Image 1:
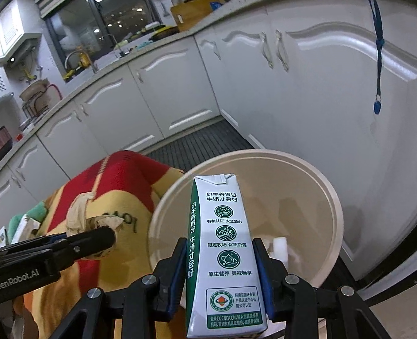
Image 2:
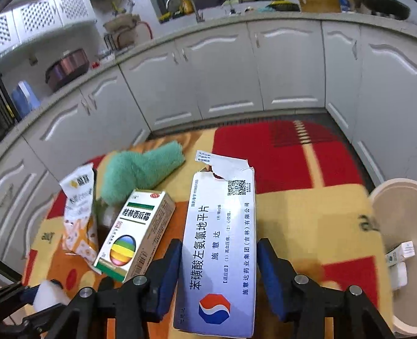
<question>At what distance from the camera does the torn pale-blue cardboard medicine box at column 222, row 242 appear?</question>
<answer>Roughly 10.4 cm.</answer>
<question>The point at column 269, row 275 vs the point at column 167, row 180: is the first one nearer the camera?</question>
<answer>Yes</answer>
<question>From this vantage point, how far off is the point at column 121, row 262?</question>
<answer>About 14.6 cm from the camera.</answer>
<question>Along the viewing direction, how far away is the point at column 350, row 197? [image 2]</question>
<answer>The point at column 350, row 197 sits about 15.4 cm away.</answer>
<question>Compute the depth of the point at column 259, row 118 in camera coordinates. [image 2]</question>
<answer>131.7 cm, roughly.</answer>
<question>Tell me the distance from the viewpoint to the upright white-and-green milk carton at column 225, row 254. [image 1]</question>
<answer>Roughly 8.8 cm.</answer>
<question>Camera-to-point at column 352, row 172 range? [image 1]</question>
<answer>The point at column 352, row 172 sits about 31.5 cm away.</answer>
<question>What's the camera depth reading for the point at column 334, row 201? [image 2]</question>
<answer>It's about 15.8 cm away.</answer>
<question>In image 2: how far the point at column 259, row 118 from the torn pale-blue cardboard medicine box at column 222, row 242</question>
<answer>Just about 133.6 cm.</answer>
